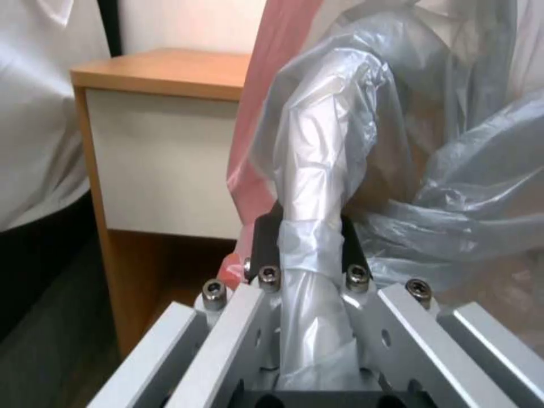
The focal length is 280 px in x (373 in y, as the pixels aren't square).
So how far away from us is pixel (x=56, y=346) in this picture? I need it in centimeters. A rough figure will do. 46
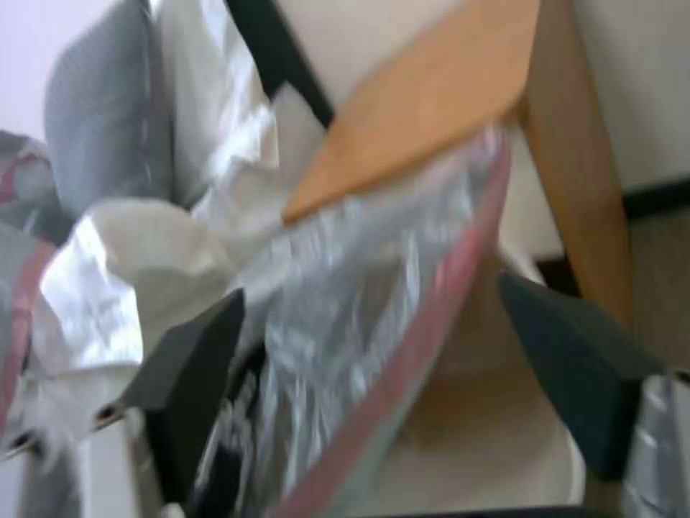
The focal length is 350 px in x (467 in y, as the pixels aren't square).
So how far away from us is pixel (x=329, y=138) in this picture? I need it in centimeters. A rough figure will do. 66
